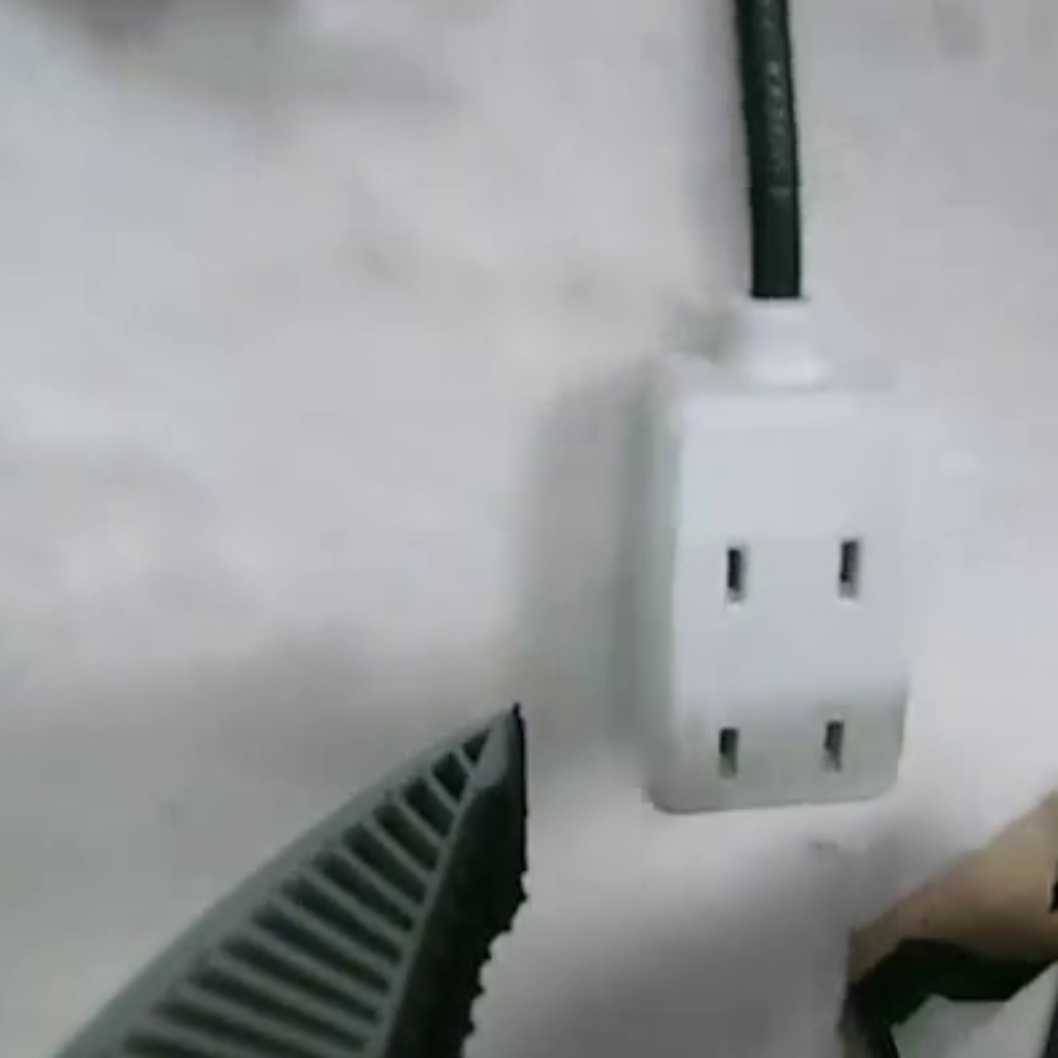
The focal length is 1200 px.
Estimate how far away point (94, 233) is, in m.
0.12
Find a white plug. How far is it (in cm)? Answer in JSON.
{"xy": [773, 650], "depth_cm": 13.9}
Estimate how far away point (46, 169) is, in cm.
12.0
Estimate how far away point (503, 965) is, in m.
0.18
